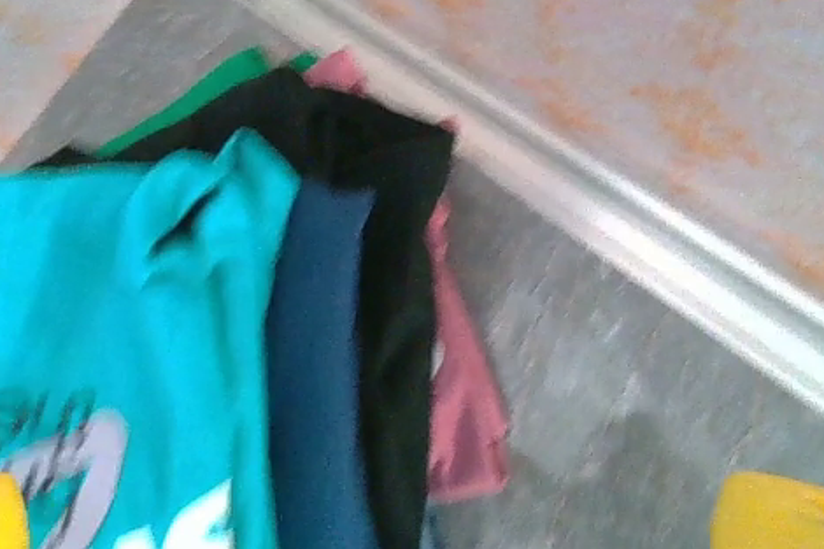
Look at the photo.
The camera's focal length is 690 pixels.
Along the direction of approach, how far does the navy shirt at x=325, y=432 lie ahead of the tips?
[A] 9 centimeters
[B] 17 centimeters
A

How far in front of the end effector tip, along its axis, is the metal frame rail at x=535, y=167?
[A] 27 centimeters
[B] 16 centimeters
A

Is the metal frame rail at x=535, y=167 right of the gripper or left of it?
[A] right
[B] left
A

left shift needed to align gripper with the navy shirt at x=325, y=432?
[A] No
[B] Yes
B

